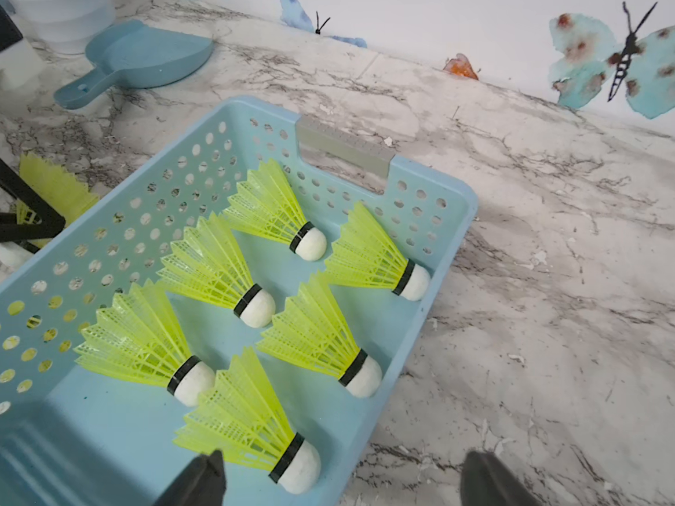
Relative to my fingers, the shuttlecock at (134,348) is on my left.
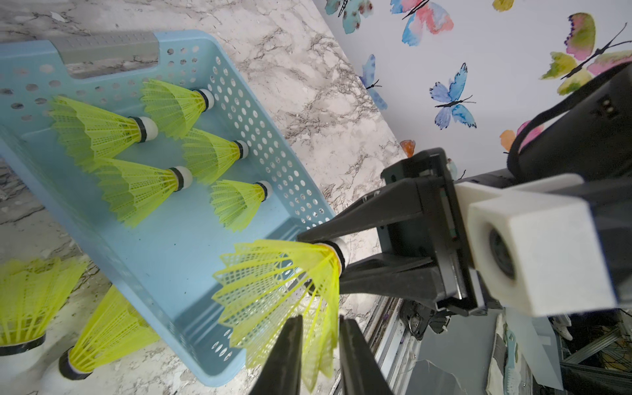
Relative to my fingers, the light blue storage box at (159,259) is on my left.
